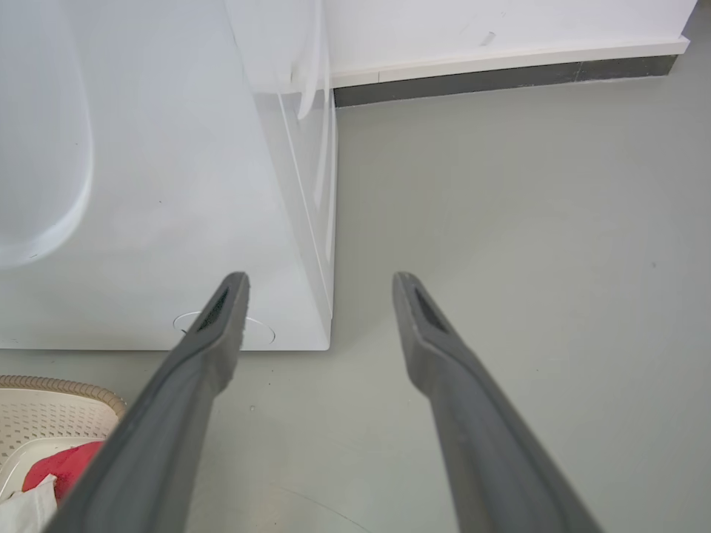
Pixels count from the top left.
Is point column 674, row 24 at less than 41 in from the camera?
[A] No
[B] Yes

[B] Yes

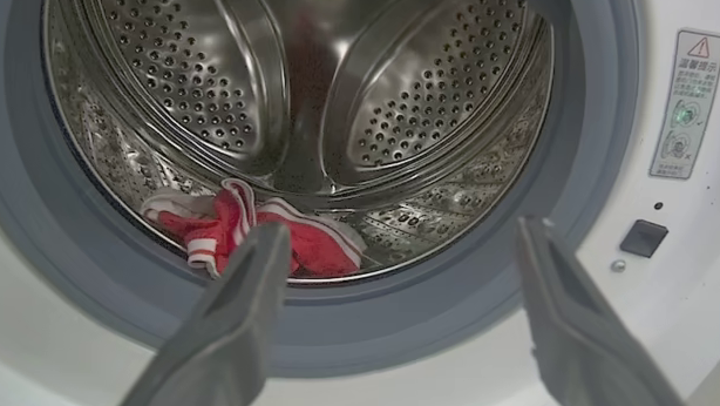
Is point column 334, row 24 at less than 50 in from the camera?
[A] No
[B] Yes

[B] Yes

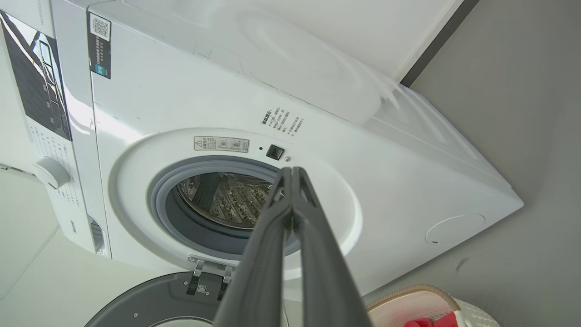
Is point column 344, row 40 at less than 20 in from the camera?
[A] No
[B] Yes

[A] No

